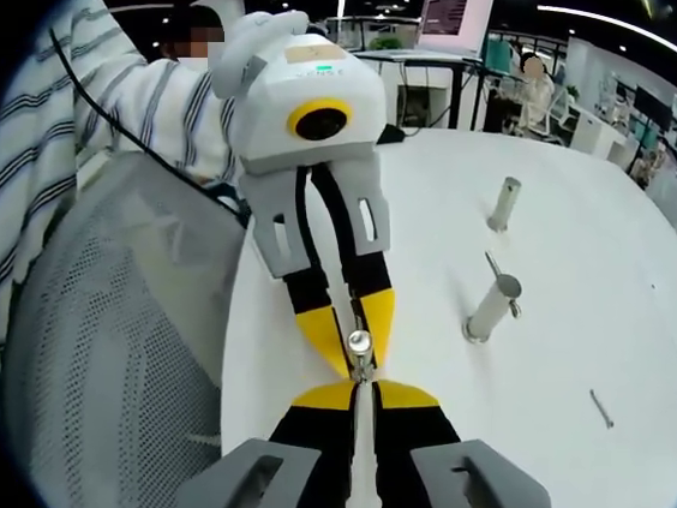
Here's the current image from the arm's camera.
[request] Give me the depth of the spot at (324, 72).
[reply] 7.9cm
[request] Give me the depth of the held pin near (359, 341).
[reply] 11.9cm
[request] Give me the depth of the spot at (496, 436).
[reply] 11.7cm
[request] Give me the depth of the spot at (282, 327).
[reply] 20.0cm
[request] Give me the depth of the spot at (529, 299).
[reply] 18.9cm
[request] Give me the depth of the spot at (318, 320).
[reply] 13.1cm
